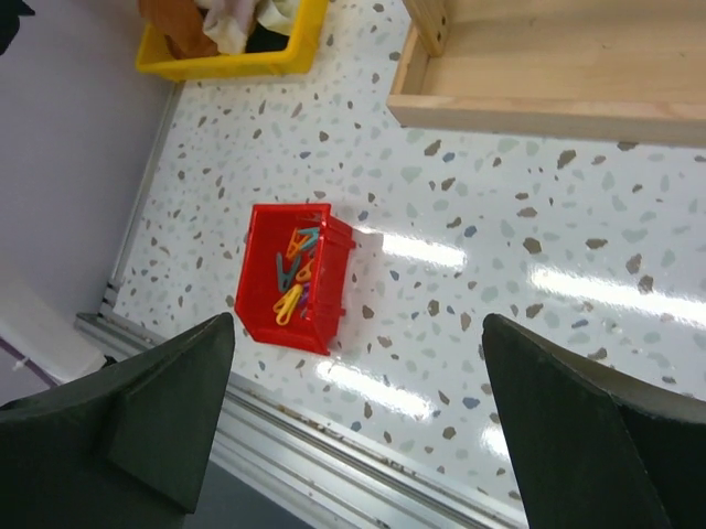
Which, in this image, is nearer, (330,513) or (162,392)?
(162,392)

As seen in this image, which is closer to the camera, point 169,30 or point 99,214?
point 169,30

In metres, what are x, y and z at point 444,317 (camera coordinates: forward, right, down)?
(0.506, 0.096, 0.054)

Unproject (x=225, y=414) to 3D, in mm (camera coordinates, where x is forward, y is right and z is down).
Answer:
(623, -196, 208)

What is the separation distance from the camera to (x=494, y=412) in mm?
462

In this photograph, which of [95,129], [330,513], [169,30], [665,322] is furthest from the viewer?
[95,129]

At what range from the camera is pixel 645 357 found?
0.409 metres

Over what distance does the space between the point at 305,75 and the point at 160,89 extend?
366 millimetres

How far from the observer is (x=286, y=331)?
56.8 cm

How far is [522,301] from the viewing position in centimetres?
46.9

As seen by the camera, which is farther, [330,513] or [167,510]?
[330,513]

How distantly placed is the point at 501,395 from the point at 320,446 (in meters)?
0.467

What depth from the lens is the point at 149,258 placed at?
76.9 cm

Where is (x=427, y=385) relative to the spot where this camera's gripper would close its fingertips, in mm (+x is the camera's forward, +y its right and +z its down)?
(351, 77, 114)

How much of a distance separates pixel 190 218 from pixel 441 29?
0.488 metres

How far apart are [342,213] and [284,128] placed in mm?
187

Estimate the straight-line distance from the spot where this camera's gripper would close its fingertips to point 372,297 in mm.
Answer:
403

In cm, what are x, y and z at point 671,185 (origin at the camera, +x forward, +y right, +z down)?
(42.3, 30.6, -8.4)

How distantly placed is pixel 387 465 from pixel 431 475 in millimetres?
54

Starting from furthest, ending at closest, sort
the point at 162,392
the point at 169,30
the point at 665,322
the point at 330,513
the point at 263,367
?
the point at 169,30 > the point at 263,367 > the point at 330,513 > the point at 665,322 > the point at 162,392

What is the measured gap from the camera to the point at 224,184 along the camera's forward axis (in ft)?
2.336

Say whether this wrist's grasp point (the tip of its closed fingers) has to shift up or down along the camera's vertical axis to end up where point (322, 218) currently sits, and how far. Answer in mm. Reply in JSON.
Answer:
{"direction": "up", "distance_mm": 79}

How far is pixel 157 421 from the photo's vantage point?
9.2 cm

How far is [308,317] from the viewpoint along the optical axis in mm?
498

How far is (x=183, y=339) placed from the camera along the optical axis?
0.115m

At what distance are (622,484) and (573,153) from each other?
0.472 metres

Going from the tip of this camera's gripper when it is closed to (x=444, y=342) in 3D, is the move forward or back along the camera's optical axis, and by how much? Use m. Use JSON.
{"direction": "forward", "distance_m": 0.351}
